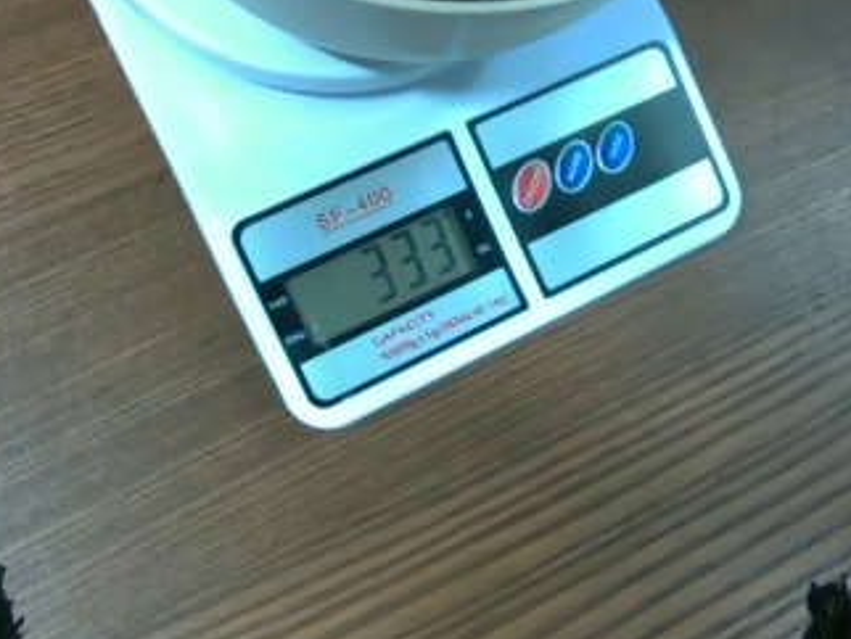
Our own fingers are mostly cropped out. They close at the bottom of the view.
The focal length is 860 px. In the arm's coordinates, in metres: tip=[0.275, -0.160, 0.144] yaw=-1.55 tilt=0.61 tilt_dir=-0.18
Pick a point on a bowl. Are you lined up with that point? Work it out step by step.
Bowl: at (355, 19)
Going straight down, the gripper lands at: (352, 515)
Offset right in the picture ≈ -0.007 m
Offset up in the picture ≈ 0.104 m
Picture right, in the arm's axes = (cos(yaw), sin(yaw)) = (cos(-1.55), sin(-1.55)) = (0.021, -1.000)
Picture up, in the arm's axes = (-sin(yaw), cos(yaw)) = (1.000, 0.021)
Move = offset right × picture right + offset up × picture up = -0.007 × (0.021, -1.000) + 0.104 × (1.000, 0.021) = (0.104, 0.009) m
New position = tip + move = (0.275, -0.160) + (0.104, 0.009) = (0.379, -0.151) m
Distance to move = √(0.104² + 0.009²) = 0.104 m
Lined up (within 0.02 m)? 0.104 ≥ 0.02, so no
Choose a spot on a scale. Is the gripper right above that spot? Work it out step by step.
Scale: at (643, 223)
Going straight down, the gripper lands at: (352, 515)
Offset right in the picture ≈ 0.084 m
Offset up in the picture ≈ 0.087 m
Picture right, in the arm's axes = (cos(yaw), sin(yaw)) = (cos(-1.55), sin(-1.55)) = (0.021, -1.000)
Picture up, in the arm's axes = (-sin(yaw), cos(yaw)) = (1.000, 0.021)
Move = offset right × picture right + offset up × picture up = 0.084 × (0.021, -1.000) + 0.087 × (1.000, 0.021) = (0.089, -0.082) m
New position = tip + move = (0.275, -0.160) + (0.089, -0.082) = (0.364, -0.242) m
Distance to move = √(0.089² + (-0.082)²) = 0.121 m
Lined up (within 0.02 m)? 0.121 ≥ 0.02, so no
